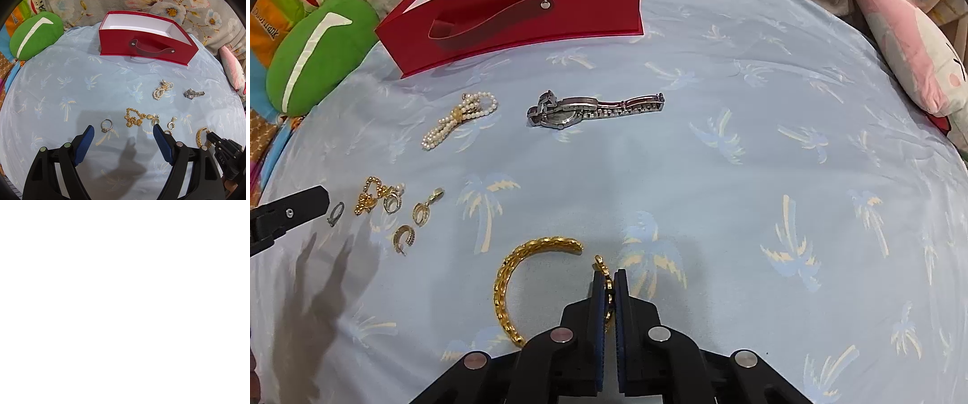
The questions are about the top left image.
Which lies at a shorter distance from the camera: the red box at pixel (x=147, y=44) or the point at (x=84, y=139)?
The point at (x=84, y=139)

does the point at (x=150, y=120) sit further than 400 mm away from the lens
No

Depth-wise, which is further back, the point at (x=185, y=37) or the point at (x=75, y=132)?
The point at (x=185, y=37)

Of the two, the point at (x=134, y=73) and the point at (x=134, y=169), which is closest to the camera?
The point at (x=134, y=169)

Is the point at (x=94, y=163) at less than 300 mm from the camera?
Yes

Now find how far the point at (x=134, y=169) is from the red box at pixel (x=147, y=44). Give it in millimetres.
302 mm

